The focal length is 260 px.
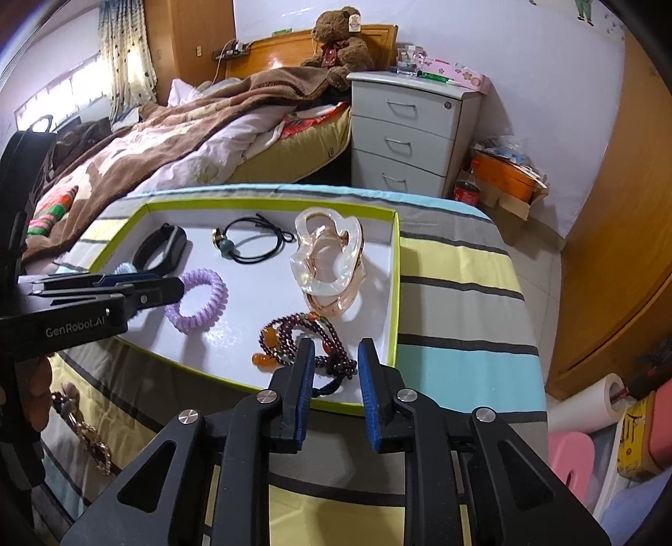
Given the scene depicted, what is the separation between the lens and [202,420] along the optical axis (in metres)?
0.063

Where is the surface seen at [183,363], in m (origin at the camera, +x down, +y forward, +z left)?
(0.055, 0.149, 0.102)

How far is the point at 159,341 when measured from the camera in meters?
0.158

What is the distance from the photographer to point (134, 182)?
1.500 ft

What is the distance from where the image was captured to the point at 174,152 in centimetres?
58.0

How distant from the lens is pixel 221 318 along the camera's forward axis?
0.173m

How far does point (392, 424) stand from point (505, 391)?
0.120 meters

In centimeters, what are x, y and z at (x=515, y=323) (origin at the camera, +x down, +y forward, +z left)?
(3.2, 16.4, -14.1)

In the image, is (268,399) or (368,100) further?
(368,100)

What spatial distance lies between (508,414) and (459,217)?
0.199m

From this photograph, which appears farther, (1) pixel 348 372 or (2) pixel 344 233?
(2) pixel 344 233

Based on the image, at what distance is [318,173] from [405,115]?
48.0 cm

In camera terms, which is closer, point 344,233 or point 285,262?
point 344,233

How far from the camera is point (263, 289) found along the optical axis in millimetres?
190

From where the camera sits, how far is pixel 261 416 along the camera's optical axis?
67mm

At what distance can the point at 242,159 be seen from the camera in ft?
2.087

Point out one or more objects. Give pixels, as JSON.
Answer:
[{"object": "bead bracelet", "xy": [294, 332]}, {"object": "pink stool", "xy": [576, 458]}]

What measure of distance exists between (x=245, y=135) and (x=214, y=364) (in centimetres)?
68.0
